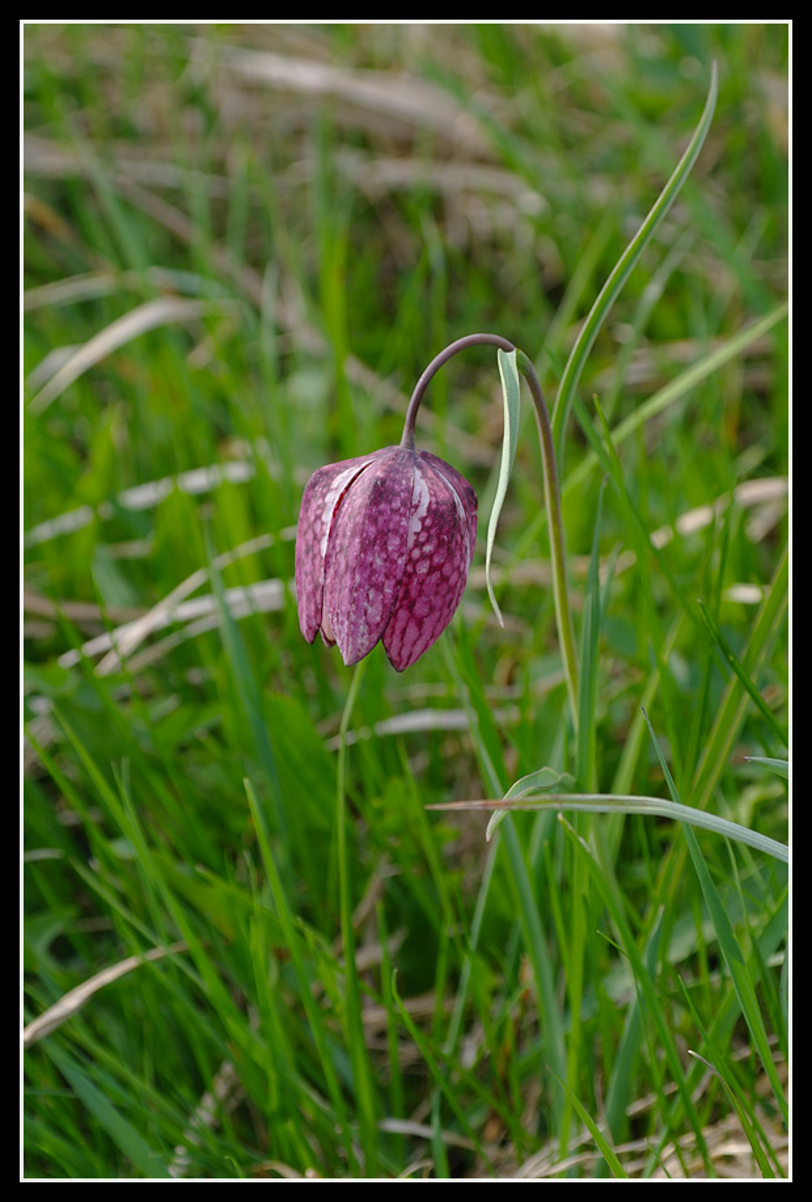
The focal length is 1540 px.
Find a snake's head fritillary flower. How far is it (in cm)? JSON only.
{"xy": [383, 552], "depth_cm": 25.5}
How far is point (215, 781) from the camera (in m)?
0.367
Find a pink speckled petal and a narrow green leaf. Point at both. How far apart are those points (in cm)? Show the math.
Pink speckled petal: at (431, 559), depth ≈ 25.7 cm
Narrow green leaf: at (730, 948), depth ≈ 26.1 cm
Gap across the image ≈ 8.3 cm
Depth gap = 26.1 - 25.7 = 0.4 cm
Distance = sqrt(gap across the image^2 + depth gap^2) = sqrt(8.3^2 + 0.4^2) = 8.3 cm
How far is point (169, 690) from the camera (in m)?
0.411
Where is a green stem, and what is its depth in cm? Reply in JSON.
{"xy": [351, 968], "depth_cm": 29.1}
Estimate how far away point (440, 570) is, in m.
0.258
